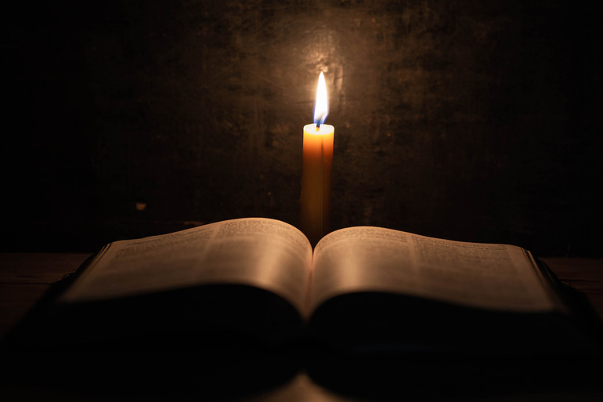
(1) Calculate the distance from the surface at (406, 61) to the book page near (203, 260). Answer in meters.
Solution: Around 0.21 m.
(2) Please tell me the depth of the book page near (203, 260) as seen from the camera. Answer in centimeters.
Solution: Around 47 cm.
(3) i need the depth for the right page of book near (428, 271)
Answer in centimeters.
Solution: Around 47 cm.
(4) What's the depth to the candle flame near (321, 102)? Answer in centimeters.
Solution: Around 53 cm.
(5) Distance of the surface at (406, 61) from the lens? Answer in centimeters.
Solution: Around 59 cm.
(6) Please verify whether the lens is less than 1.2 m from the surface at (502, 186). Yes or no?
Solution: Yes.
